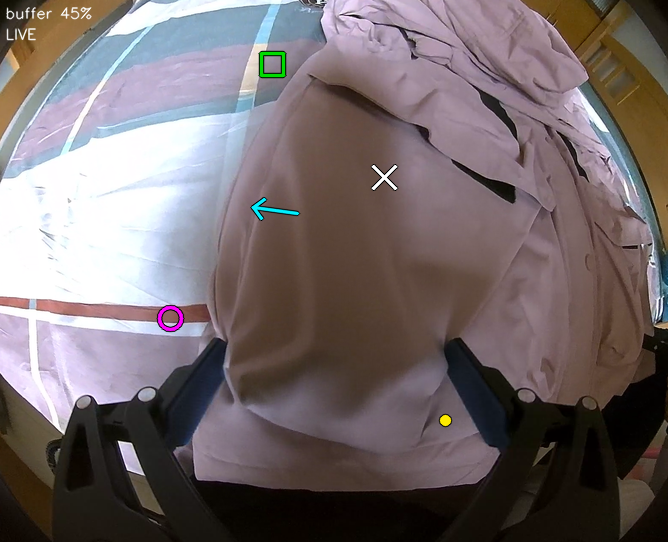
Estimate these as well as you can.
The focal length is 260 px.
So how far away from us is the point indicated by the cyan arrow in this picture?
approximately 111 mm
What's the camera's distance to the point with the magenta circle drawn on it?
approximately 134 mm
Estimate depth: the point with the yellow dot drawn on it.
approximately 113 mm
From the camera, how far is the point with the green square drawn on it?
approximately 193 mm
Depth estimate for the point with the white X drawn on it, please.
approximately 124 mm
